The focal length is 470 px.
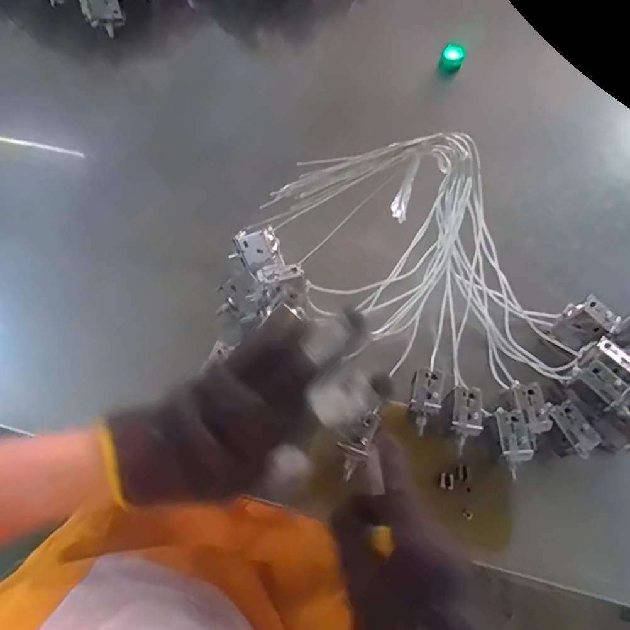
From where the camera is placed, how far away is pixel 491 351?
1.543ft

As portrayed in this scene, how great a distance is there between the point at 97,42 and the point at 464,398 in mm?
721

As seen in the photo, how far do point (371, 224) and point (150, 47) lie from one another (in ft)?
1.429

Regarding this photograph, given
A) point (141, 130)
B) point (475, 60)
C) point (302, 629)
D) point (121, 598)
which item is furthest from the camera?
point (141, 130)

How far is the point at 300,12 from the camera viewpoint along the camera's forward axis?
75.5cm

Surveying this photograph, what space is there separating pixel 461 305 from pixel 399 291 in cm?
6.7

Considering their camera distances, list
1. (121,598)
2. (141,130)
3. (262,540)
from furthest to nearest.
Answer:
(141,130)
(262,540)
(121,598)

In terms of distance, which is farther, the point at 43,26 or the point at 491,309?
the point at 43,26

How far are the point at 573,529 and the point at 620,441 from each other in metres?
0.246

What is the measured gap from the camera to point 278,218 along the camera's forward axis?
47.8 centimetres

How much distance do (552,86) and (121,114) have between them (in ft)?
2.039

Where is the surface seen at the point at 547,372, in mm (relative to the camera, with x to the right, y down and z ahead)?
(221, 55, 447)

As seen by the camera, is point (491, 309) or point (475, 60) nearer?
point (491, 309)

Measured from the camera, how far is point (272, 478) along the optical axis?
31.3 cm

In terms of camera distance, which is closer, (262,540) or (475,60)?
(262,540)

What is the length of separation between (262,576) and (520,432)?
1.039ft

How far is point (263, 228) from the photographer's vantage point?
471 millimetres

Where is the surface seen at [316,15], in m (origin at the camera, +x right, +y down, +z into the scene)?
(0.003, -0.483, 0.760)

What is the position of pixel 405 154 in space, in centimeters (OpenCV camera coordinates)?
(8.7, -15.5, 45.5)

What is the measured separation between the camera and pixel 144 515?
529 mm

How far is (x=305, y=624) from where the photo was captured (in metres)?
0.434

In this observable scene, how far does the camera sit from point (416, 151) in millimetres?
453

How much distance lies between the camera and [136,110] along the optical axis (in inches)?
28.39
